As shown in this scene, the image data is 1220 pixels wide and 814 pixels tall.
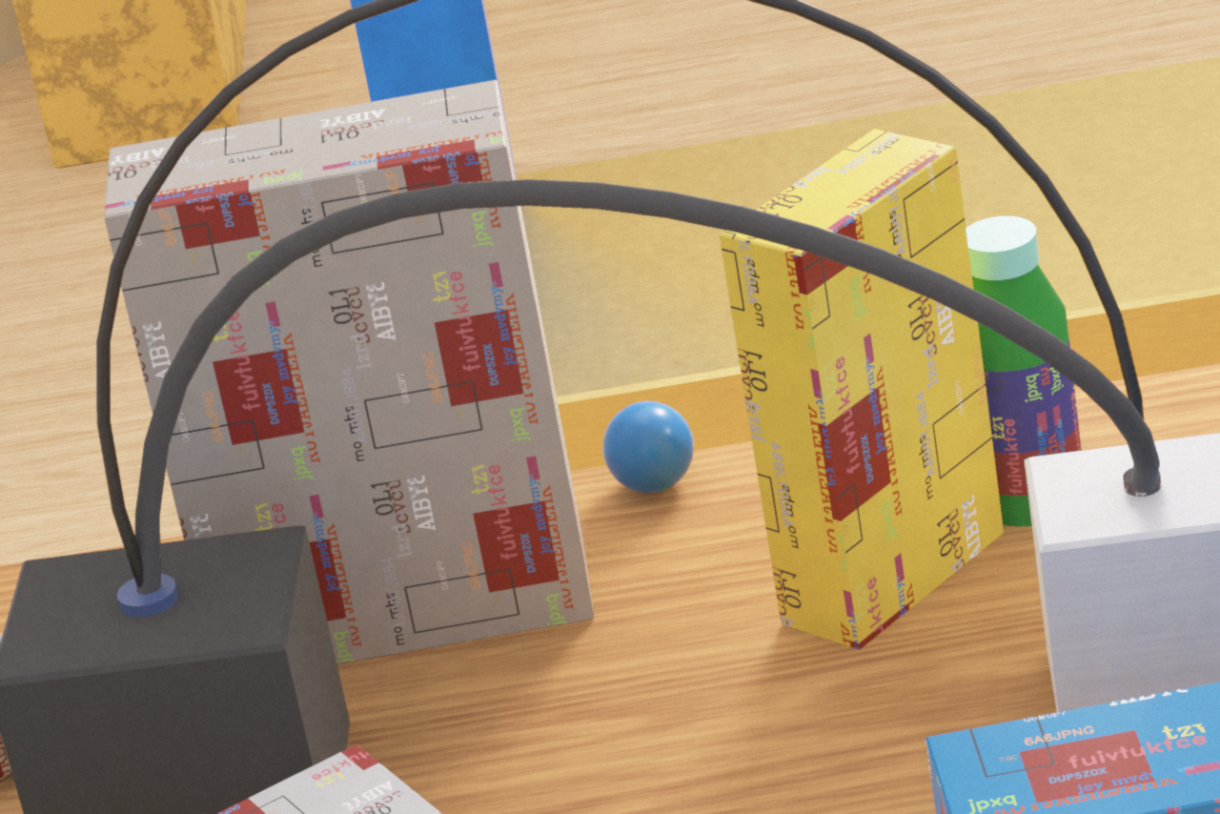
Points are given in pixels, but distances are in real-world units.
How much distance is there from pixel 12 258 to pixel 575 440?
116.9cm

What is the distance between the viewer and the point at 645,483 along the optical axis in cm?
160.6

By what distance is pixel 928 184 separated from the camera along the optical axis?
145.6 cm

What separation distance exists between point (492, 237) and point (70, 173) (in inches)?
101.03

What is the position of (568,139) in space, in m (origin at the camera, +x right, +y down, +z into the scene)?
(-0.042, -0.272, 3.844)

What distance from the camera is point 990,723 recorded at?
1.435 metres

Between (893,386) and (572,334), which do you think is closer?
(893,386)

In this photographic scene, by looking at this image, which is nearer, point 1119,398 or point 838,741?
point 1119,398

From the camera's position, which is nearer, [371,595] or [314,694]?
[314,694]

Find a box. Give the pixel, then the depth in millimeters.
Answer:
(364, 369), 1479 millimeters

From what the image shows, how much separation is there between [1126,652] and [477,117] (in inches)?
12.75

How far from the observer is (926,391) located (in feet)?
4.876

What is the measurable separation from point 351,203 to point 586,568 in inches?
8.16

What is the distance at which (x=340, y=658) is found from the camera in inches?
60.69

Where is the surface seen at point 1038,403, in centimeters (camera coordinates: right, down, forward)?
(17.3, -0.1, 152.5)

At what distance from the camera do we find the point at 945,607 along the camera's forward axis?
1.510 metres

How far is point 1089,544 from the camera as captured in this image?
1367 millimetres

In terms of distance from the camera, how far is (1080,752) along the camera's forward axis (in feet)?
4.133
